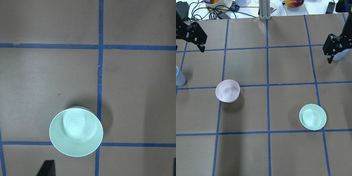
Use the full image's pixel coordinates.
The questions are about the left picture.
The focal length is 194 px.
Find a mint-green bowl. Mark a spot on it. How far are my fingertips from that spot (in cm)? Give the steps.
Where the fingertips would meet: pixel (113, 163), depth: about 16.0 cm
Mint-green bowl: pixel (76, 132), depth: about 47.2 cm
Ahead = object depth - fingertip depth = 47.2 - 16.0 = 31.2 cm
Right of the fingertips: about -6.6 cm
Down from the fingertips: about 3.7 cm
Straight-line distance = sqrt(ahead^2 + right^2 + down^2) = sqrt(31.2^2 + (-6.6)^2 + 3.7^2) = 32.1 cm
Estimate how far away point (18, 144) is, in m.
0.482
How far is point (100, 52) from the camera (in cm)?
42.2
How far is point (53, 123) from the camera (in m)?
0.429
